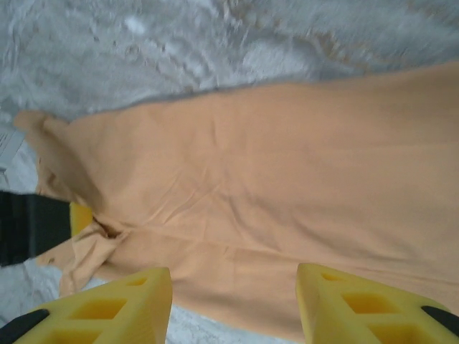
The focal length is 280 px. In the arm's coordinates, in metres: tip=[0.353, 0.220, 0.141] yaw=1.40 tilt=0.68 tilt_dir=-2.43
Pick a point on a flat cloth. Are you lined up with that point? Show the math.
Flat cloth: pixel (287, 179)
Where the gripper would land if lowered straight down: (324, 216)
Error right in the image ≈ -0.027 m
Error up in the image ≈ 0.026 m
Image right, in the arm's axes = (cos(yaw), sin(yaw)) = (cos(1.40), sin(1.40)) = (0.170, 0.985)
Image up, in the arm's axes = (-sin(yaw), cos(yaw)) = (-0.985, 0.170)
Move = error right × image right + error up × image up = -0.027 × (0.170, 0.985) + 0.026 × (-0.985, 0.170) = (-0.030, -0.022) m
New position = tip + move = (0.353, 0.220) + (-0.030, -0.022) = (0.323, 0.198) m
Distance to move = √((-0.030)² + (-0.022)²) = 0.037 m
Lined up (within 0.02 m)? 0.037 ≥ 0.02, so no
